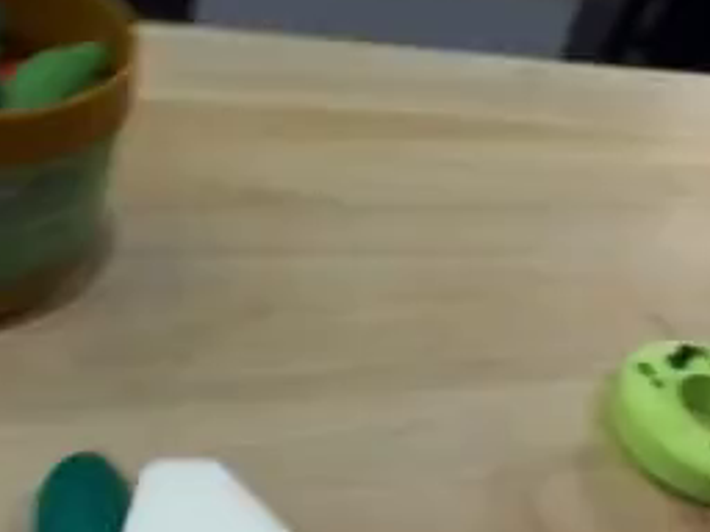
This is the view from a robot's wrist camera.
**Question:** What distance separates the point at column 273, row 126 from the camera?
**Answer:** 57 centimeters

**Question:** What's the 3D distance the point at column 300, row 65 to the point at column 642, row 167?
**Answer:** 23 centimeters

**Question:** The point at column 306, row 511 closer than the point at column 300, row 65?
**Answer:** yep

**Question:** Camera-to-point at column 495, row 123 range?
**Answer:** 64 centimeters

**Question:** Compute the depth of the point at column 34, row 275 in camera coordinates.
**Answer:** 39 centimeters

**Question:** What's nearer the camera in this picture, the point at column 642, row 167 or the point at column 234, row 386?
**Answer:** the point at column 234, row 386

